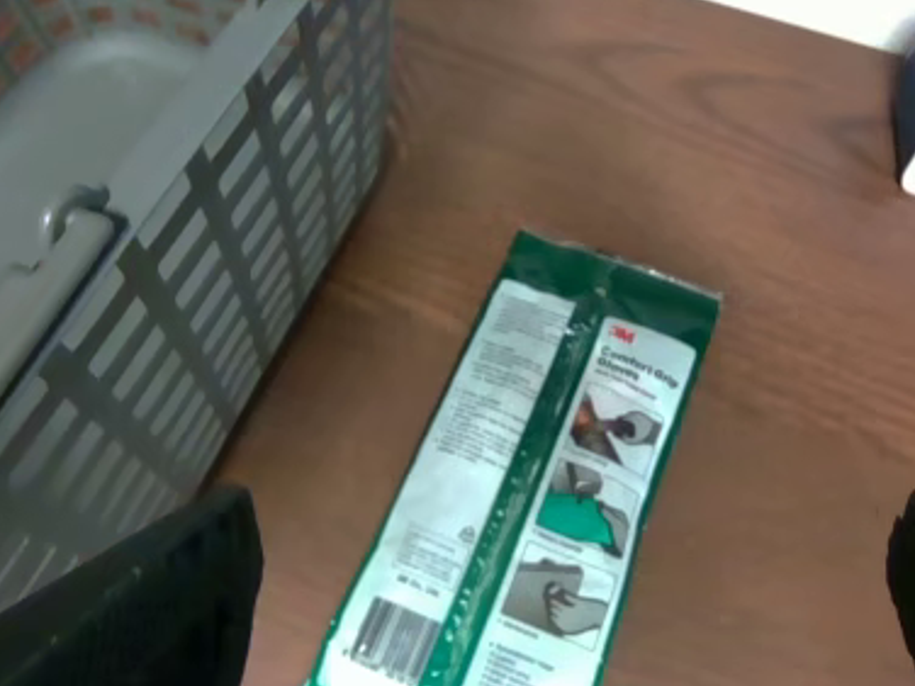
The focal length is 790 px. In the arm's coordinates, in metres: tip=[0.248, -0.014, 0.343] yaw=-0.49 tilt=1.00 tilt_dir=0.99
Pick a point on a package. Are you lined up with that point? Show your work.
Package: pixel (492, 582)
Where the gripper would land if lowered vertically: (459, 674)
Error right in the image: about 0.014 m
Error up in the image: about 0.042 m
Image right, in the arm's axes = (cos(yaw), sin(yaw)) = (cos(-0.49), sin(-0.49)) = (0.882, -0.471)
Image up, in the arm's axes = (-sin(yaw), cos(yaw)) = (0.471, 0.882)
Move = error right * image right + error up * image up = 0.014 * (0.882, -0.471) + 0.042 * (0.471, 0.882) = (0.032, 0.030) m
Target = tip + move = (0.248, -0.014) + (0.032, 0.030) = (0.280, 0.016) m
Distance to move = sqrt(0.032^2 + 0.030^2) = 0.044 m
Lined up (within 0.02 m)? 0.044 >= 0.02, so no
